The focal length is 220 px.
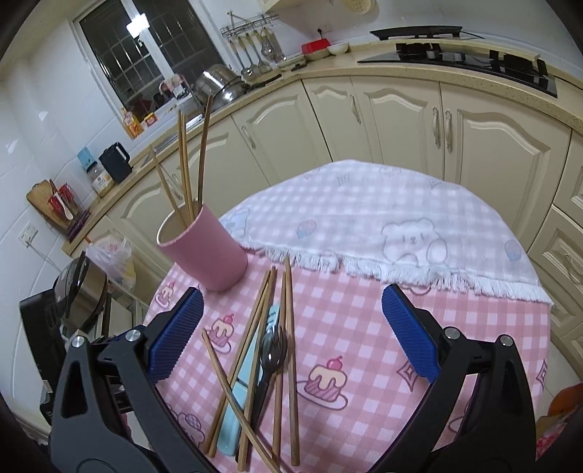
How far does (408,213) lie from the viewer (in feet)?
0.847

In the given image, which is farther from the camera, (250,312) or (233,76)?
(233,76)

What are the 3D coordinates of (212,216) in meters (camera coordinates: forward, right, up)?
(0.263, -0.099, 0.009)

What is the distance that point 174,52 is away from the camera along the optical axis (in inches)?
43.50

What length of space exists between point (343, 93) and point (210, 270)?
916 mm

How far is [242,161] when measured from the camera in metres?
1.143

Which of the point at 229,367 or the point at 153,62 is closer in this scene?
the point at 229,367

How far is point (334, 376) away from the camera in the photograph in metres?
0.170

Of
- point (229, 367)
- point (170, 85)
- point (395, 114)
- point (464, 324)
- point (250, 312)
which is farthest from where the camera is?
point (170, 85)

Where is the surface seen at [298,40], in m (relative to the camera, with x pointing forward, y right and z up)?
(1.351, 0.039, 1.463)

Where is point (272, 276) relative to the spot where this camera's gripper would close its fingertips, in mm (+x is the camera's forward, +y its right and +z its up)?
(147, -28, -29)

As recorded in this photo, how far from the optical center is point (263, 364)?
0.625ft

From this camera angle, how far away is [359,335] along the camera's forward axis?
19.0 centimetres

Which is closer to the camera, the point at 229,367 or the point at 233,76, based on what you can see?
the point at 229,367

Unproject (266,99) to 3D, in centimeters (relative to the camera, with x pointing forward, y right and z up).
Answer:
(102.8, -14.0, 64.4)

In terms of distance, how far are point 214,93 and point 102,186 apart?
0.994 meters

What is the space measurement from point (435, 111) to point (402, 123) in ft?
0.564

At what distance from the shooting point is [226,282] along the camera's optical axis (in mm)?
287

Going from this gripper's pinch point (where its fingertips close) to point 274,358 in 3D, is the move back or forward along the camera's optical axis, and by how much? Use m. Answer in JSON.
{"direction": "forward", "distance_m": 0.060}

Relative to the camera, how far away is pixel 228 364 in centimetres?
21.3

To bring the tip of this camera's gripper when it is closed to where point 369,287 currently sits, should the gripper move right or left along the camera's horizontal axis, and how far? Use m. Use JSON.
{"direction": "right", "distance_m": 0.078}

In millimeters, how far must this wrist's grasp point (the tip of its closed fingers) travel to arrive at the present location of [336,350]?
110

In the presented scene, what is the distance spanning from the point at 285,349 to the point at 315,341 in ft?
0.103

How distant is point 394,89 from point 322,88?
1.487ft

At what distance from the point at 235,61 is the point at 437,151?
147.0cm

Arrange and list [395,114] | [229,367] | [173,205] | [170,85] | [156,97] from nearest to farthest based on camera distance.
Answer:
[229,367], [173,205], [395,114], [170,85], [156,97]

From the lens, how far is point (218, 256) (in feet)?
0.877
